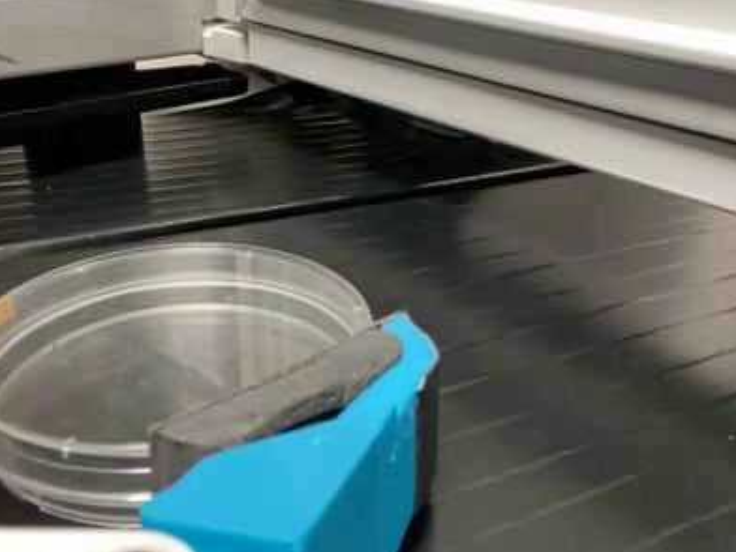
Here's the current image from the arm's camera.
**please estimate depth for the desk seen at (714,436)
(in centimeters) Digits only.**
20.4

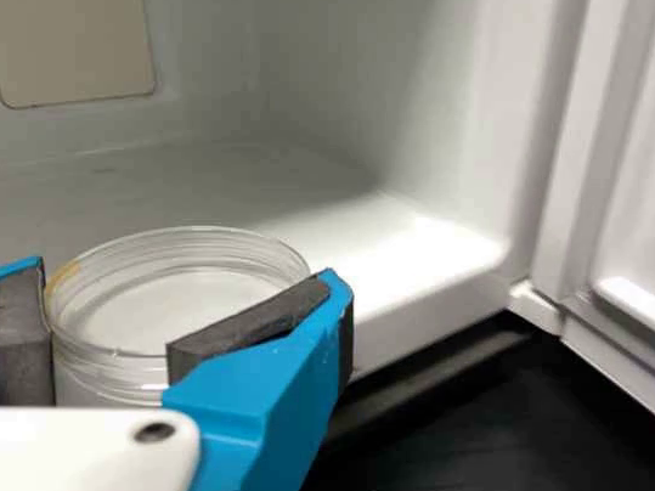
**please estimate depth for the incubator seen at (434,128)
(in centimeters) Digits only.**
28.8

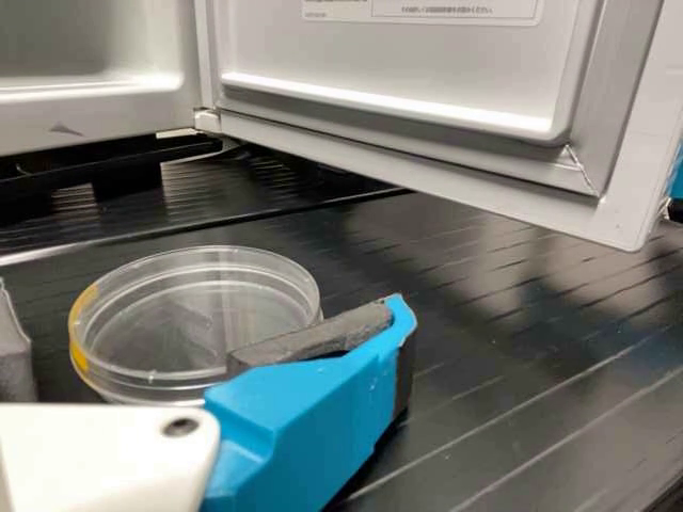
**please estimate depth for the dish seen at (192,320)
(in centimeters) Digits only.**
20.7

